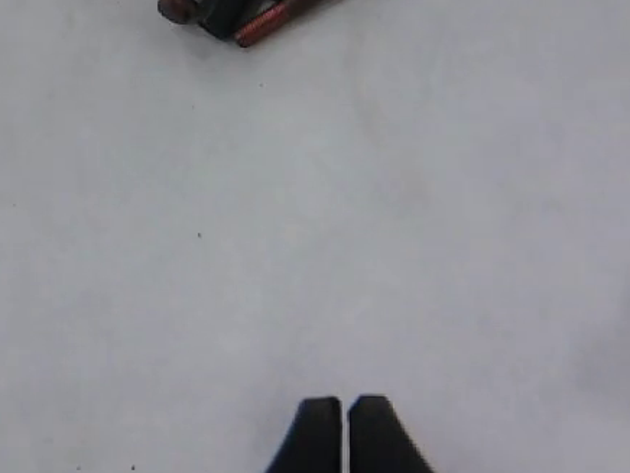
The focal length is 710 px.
Input: Find the depth of the white cloth @ (519, 235). Report lengths in centimetres. Format: JSON
Output: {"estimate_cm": 26}
Input: Is the spot at pixel (629, 459) out past 10 cm from the camera? Format: JSON
Output: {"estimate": true}
Input: In this image, is the spot at pixel (395, 352) over 67 cm away from the camera? Format: JSON
Output: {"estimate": false}
Input: So how far away from us is the spot at pixel (575, 397) in this picture (centimetres)? Format: JSON
Output: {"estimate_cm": 25}
Input: Tell me which of the spot at pixel (263, 62) and the spot at pixel (552, 304) sits nearer to the lens. Format: JSON
Output: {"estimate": "spot at pixel (552, 304)"}
Input: Where along the depth axis is the spot at pixel (431, 316), counting from the camera (centimetres)? Format: JSON
Output: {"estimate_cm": 27}
